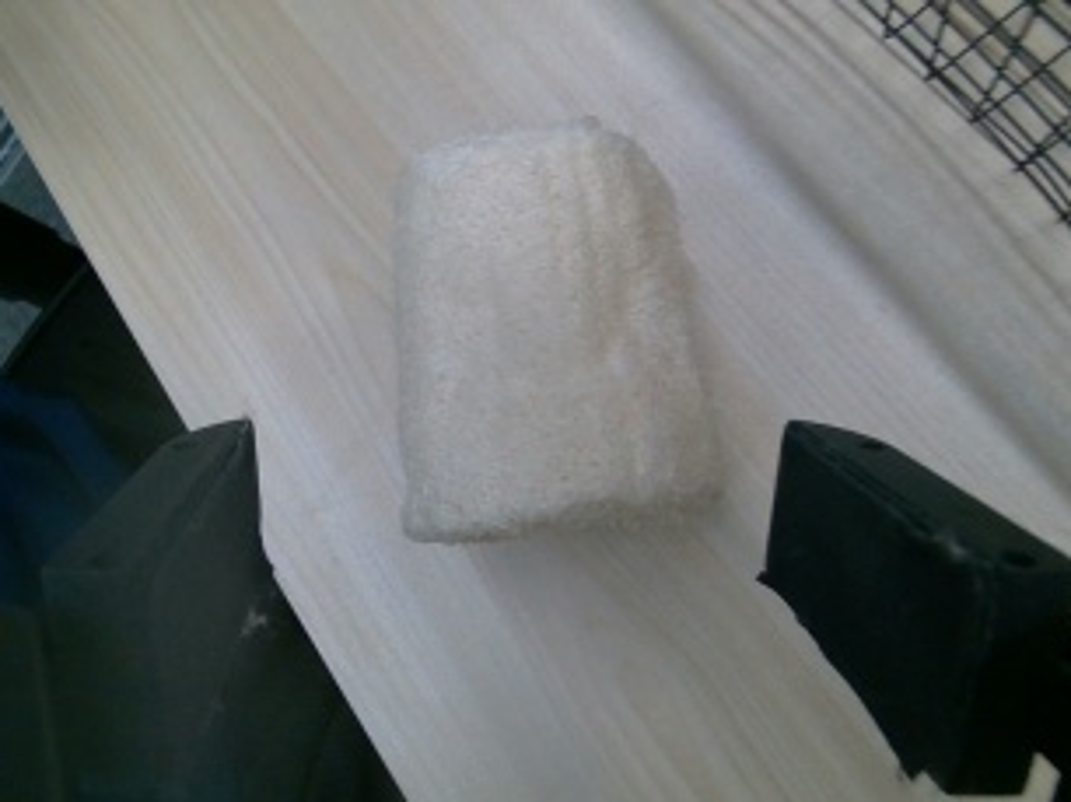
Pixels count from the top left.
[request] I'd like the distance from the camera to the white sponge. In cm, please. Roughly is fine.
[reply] 13 centimetres
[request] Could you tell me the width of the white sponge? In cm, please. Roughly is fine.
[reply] 6 centimetres
